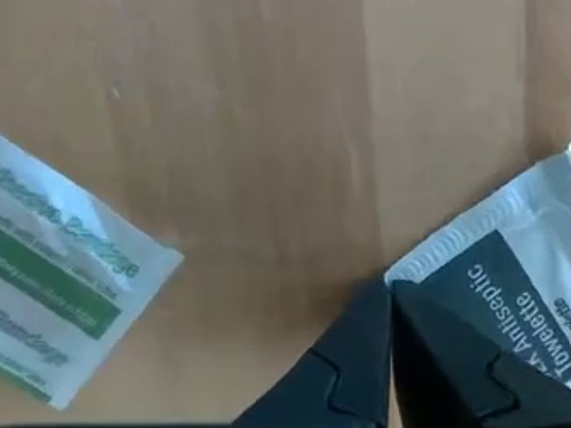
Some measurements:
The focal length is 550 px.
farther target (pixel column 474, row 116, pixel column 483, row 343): Pixel column 474, row 116.
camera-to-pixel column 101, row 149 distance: 0.092m.
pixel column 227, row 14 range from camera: 0.090m.
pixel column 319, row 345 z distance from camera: 0.077m.
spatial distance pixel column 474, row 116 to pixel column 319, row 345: 0.054m.
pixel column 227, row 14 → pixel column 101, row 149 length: 0.029m.
